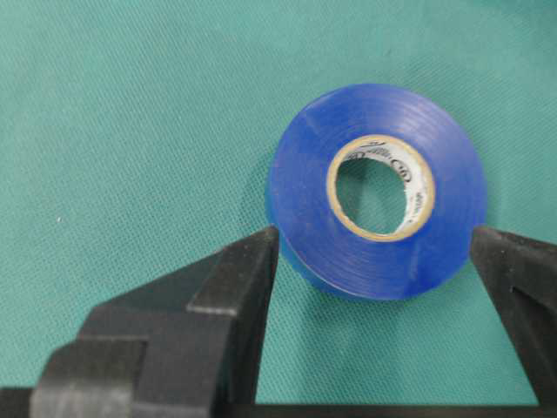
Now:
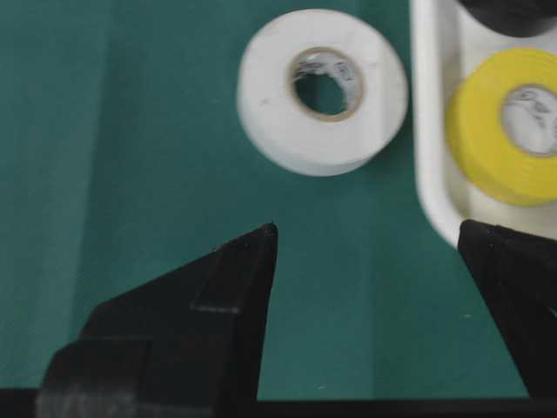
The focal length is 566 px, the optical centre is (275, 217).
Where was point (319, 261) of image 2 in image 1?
out of view
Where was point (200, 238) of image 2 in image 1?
out of view
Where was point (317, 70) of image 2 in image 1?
out of view
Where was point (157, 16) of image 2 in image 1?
out of view
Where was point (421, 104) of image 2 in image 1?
out of view
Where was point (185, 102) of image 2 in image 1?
out of view
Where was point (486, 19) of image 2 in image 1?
out of view
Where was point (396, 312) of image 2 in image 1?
out of view
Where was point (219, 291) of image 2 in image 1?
on the gripper
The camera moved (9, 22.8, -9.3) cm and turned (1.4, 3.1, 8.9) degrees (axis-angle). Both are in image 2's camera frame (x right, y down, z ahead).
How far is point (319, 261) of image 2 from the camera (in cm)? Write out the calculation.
Same point in image 1: out of view, so can't triangulate
Depth: about 25.7 cm
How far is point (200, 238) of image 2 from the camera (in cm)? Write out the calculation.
Same point in image 1: out of view, so can't triangulate
Depth: about 25.1 cm
